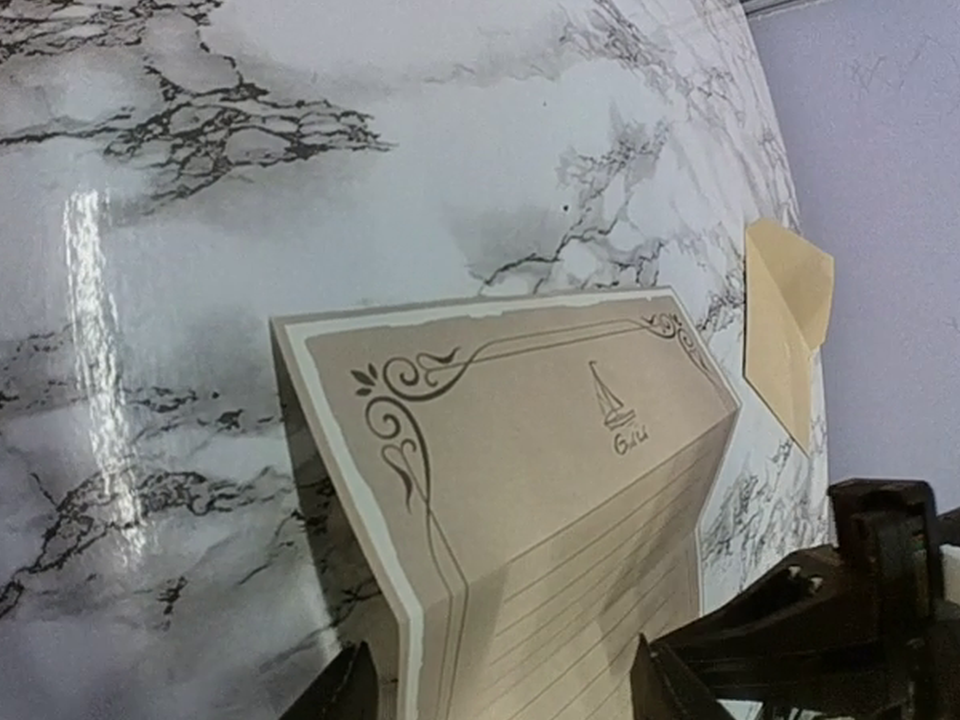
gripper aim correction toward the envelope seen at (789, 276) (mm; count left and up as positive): -232, 11
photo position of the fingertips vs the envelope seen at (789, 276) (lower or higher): lower
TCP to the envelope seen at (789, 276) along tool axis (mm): 330
